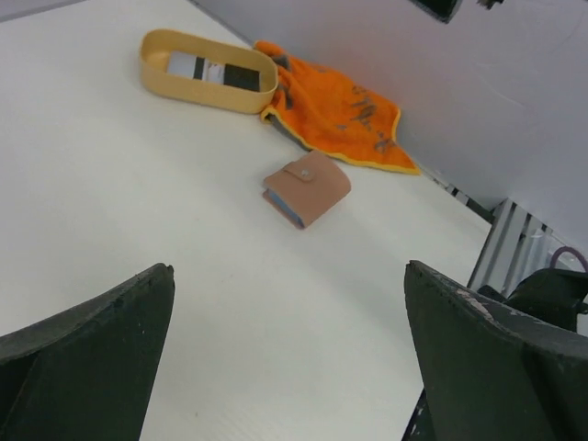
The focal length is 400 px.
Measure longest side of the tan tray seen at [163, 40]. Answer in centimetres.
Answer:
Somewhere around 19.4 centimetres.
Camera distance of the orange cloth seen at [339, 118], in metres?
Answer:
Roughly 0.623 metres from the viewpoint.
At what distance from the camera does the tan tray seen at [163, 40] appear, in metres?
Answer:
It's roughly 0.567 metres from the lens.
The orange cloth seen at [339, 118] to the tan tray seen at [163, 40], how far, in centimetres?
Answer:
roughly 28.2 centimetres
